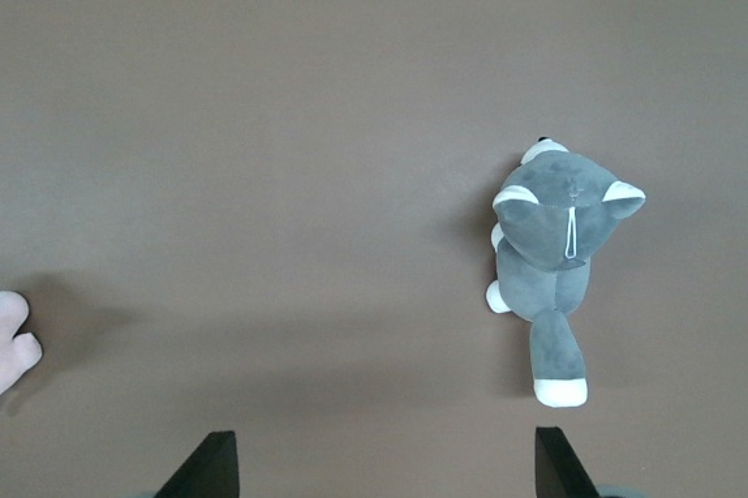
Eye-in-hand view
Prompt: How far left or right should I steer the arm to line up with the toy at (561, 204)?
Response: 14.1 cm right

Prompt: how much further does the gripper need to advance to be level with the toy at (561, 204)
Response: approx. 30.2 cm

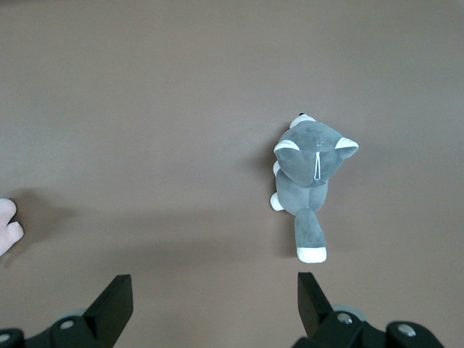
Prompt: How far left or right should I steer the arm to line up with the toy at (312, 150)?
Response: 14.2 cm right

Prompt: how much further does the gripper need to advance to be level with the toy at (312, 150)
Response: approx. 30.3 cm

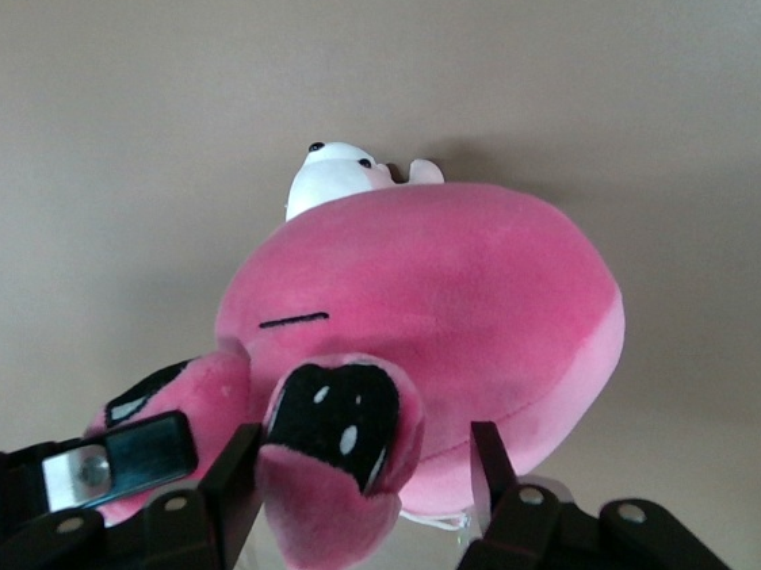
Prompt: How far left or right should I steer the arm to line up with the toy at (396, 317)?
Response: 0.9 cm right

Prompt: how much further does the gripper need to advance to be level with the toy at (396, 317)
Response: approx. 1.5 cm

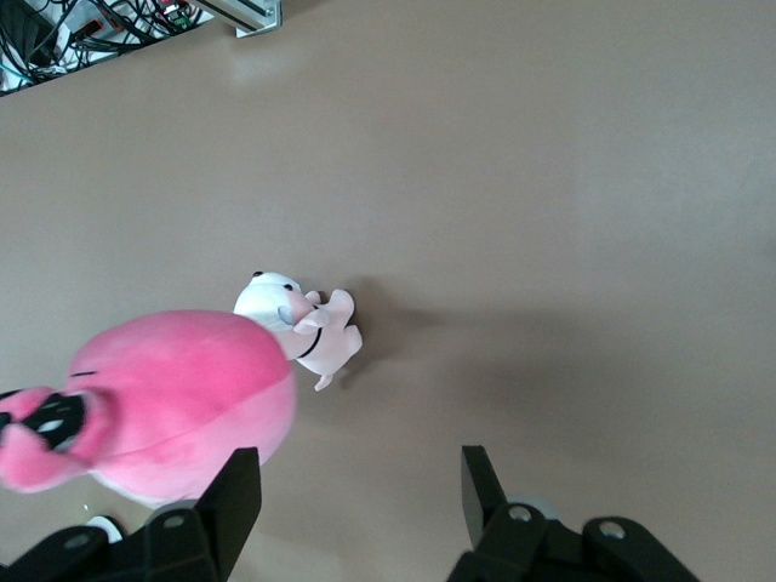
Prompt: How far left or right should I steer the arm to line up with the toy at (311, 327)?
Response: 8.1 cm left

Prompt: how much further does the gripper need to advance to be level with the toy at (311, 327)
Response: approx. 39.7 cm

